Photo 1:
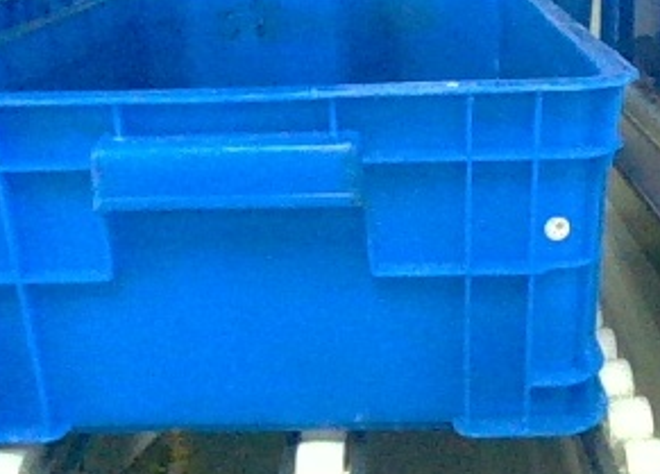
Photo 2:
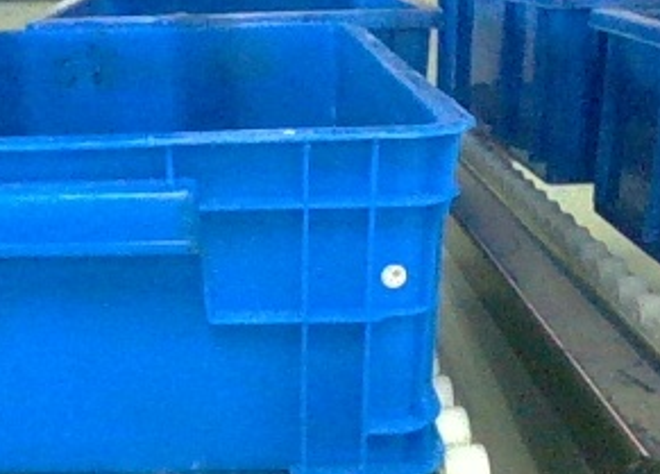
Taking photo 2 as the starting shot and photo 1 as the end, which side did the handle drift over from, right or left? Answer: Left.
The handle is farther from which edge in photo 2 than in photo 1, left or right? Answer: Right.
